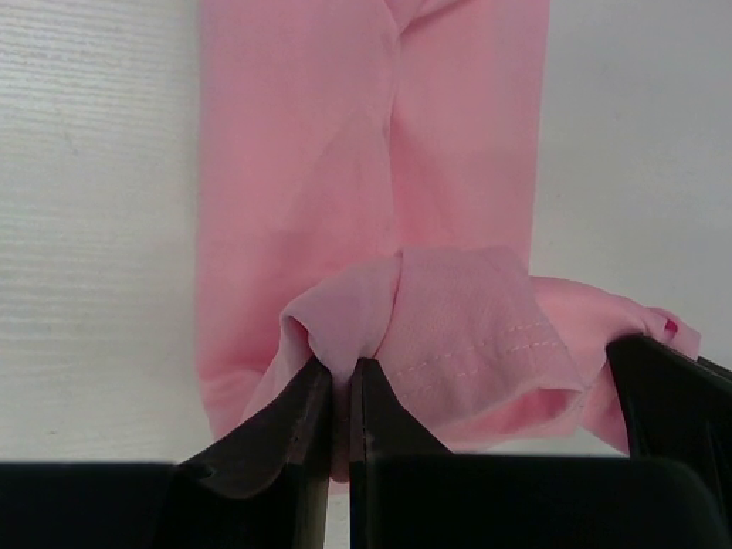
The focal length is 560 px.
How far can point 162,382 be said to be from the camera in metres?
0.24

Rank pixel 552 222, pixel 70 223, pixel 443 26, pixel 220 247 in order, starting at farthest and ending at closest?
pixel 552 222 → pixel 443 26 → pixel 220 247 → pixel 70 223

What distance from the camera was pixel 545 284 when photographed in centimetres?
18.6

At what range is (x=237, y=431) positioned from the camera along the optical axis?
9.1 centimetres

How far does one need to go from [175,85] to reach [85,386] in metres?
0.13

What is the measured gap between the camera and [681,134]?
337 millimetres

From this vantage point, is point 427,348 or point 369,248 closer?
point 427,348

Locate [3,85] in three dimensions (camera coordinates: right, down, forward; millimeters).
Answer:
(-132, -69, 203)

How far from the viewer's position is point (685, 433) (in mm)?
159

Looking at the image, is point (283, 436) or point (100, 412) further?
point (100, 412)

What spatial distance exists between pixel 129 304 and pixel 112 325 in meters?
0.01

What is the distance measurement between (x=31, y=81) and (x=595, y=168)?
27.5 centimetres

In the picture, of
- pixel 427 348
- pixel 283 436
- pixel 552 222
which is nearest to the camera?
pixel 283 436

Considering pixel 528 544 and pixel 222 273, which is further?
pixel 222 273

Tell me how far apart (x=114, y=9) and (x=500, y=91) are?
0.18 meters

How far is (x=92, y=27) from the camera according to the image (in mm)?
212

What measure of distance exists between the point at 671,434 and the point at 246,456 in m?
0.14

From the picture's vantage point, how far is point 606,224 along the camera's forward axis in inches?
12.75

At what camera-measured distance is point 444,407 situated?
0.473 feet

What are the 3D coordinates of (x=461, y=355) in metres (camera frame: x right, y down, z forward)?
(0.025, 0.021, 0.146)

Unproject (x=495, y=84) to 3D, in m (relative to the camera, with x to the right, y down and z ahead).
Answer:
(0.065, -0.094, 0.281)

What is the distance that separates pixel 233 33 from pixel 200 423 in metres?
0.17

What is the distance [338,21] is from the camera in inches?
9.41
